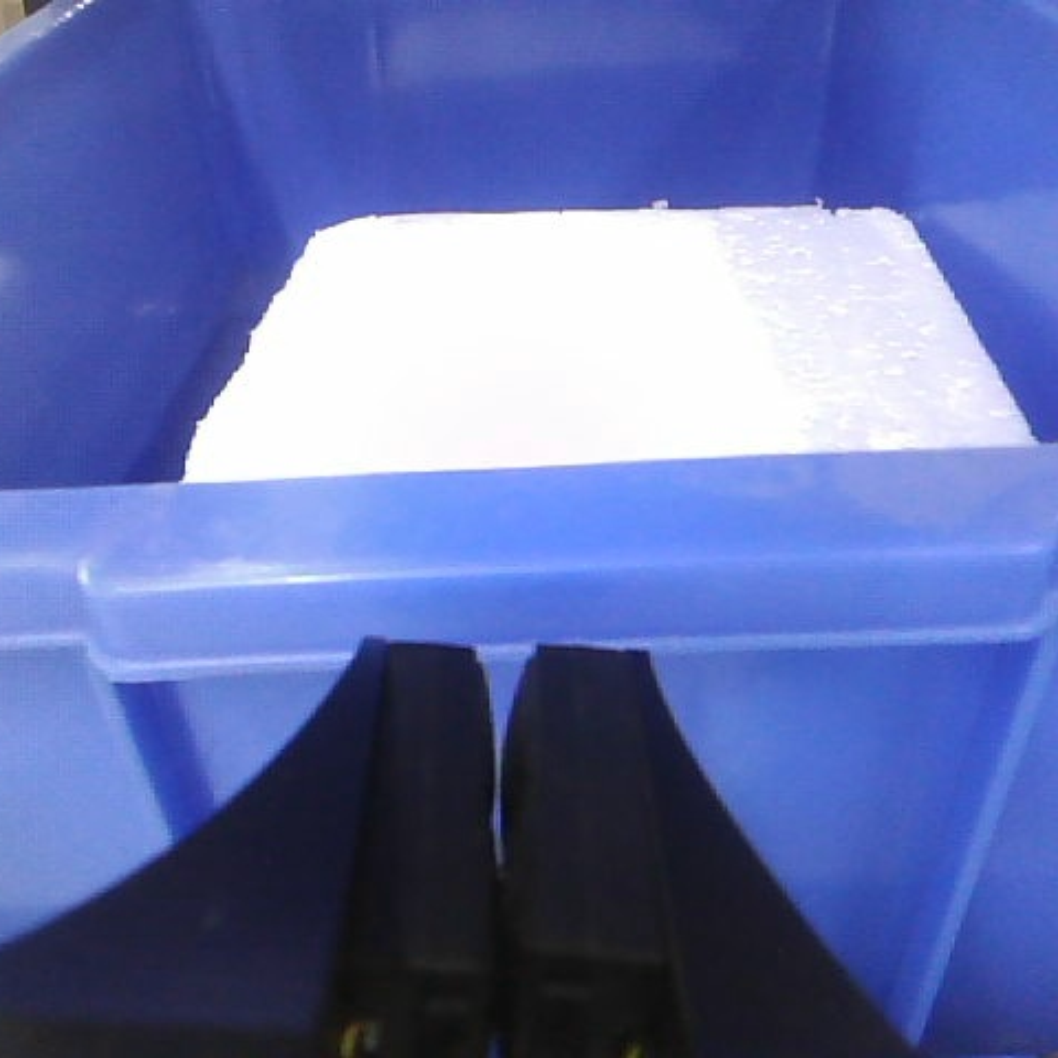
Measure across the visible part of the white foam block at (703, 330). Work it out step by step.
Actual size ~ 24.1 cm
Endpoints: (250, 351), (964, 318)
Size in the image = sqrt((964 - 250)**2 + (351 - 318)**2) = 715 px
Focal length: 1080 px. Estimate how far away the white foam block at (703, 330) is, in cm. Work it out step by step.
Depth = focal length * actual size / size in the image = 1080 * 24.1 / 715 = 36.4 cm
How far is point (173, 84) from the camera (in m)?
0.492
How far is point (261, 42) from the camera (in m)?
0.532
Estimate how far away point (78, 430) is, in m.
0.387
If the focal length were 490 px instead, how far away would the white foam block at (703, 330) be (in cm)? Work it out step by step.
Depth = focal length * actual size / size in the image = 490 * 24.1 / 715 = 16.5 cm
